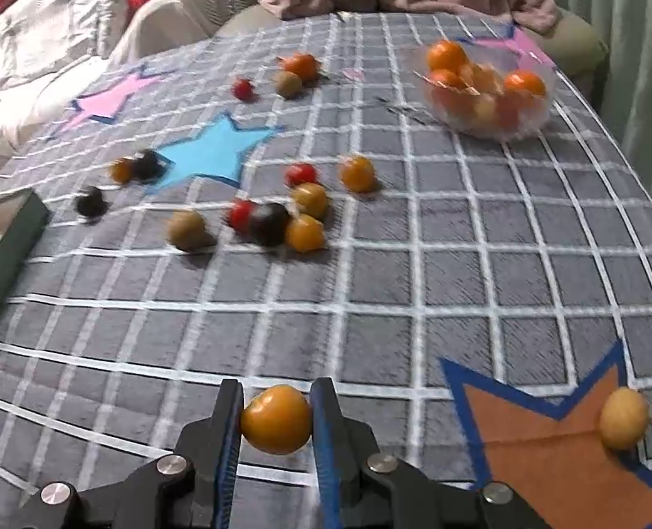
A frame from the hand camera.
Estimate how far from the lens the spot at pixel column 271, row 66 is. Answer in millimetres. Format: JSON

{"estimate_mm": 432}

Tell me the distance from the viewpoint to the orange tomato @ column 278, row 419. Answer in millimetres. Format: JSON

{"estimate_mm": 99}

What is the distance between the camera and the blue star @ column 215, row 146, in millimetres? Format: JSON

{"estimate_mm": 319}

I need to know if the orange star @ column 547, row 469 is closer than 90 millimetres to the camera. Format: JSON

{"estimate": false}

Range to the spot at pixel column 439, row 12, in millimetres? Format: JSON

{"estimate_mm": 720}

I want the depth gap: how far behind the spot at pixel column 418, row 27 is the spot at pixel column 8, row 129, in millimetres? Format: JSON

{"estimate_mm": 612}

